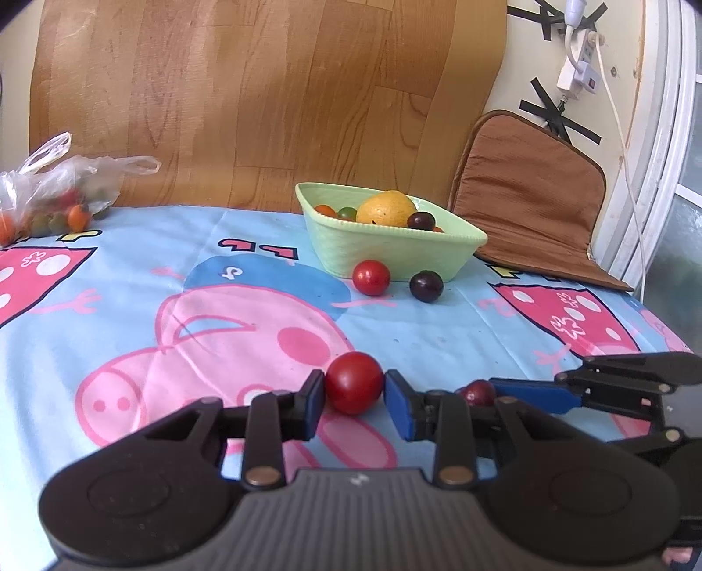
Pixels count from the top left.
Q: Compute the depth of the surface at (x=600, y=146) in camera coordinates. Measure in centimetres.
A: roughly 47.3 cm
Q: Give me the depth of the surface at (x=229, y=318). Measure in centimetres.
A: roughly 19.6 cm
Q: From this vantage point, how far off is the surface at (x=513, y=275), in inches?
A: roughly 14.5 in
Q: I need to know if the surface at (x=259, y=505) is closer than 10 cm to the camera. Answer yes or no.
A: yes
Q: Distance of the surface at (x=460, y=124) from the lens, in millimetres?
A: roughly 425 mm
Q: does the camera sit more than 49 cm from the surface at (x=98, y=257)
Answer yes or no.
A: no
